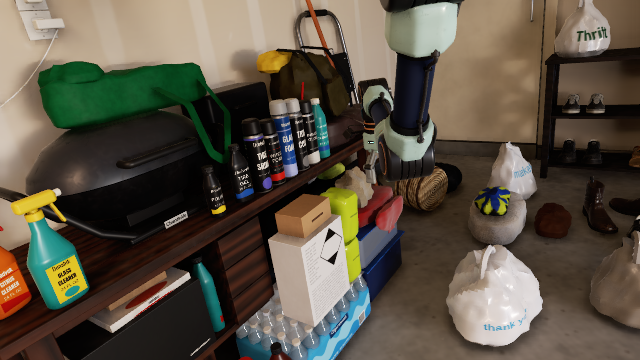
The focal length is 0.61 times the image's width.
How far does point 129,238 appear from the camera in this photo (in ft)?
3.61

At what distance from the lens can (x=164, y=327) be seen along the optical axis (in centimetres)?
109.2

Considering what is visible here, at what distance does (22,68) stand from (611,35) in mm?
3127

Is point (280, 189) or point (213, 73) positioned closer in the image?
point (280, 189)

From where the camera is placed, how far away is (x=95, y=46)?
137.3cm

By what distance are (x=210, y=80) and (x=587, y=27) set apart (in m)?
2.19

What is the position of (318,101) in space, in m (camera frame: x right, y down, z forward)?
(-0.006, -0.310, 1.563)

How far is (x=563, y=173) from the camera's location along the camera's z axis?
8.952ft

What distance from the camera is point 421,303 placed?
1.69 m

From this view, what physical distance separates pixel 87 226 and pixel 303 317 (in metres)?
0.72

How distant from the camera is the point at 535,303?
4.856ft

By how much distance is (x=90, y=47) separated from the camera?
136.1 cm

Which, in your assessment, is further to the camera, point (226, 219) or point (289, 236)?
point (289, 236)

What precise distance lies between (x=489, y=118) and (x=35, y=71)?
293.6 centimetres

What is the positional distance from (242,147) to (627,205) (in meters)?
2.04

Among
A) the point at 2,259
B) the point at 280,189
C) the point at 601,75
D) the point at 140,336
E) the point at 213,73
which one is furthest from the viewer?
the point at 601,75

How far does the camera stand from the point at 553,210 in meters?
2.09

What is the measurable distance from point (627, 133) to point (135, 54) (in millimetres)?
3013

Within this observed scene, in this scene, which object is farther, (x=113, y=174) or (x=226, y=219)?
(x=226, y=219)

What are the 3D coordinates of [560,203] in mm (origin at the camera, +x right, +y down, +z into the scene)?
(1421, 139, 2339)

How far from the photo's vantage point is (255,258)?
133.4cm

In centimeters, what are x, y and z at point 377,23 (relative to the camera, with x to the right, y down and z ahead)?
(43.3, -117.8, 298.0)

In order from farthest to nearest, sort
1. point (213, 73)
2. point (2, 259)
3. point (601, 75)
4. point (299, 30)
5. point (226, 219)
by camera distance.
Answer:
point (601, 75), point (299, 30), point (213, 73), point (226, 219), point (2, 259)
